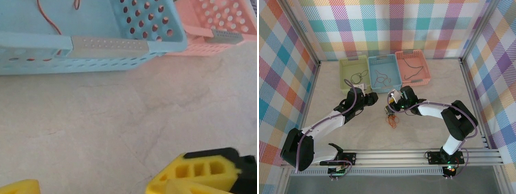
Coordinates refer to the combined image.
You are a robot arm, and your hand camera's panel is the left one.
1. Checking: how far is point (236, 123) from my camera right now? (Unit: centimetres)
46.1 cm.
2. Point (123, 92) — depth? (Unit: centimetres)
32.2 cm.
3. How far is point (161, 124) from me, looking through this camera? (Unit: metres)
0.346 m.
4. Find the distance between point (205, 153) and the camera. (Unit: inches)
8.1 in.
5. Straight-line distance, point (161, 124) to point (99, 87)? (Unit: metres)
0.098 m.
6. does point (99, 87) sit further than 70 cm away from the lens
No.
